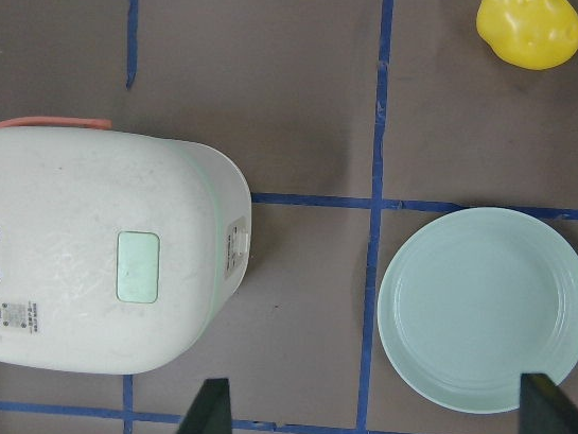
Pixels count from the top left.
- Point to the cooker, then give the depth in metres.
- 101,221, 0.309 m
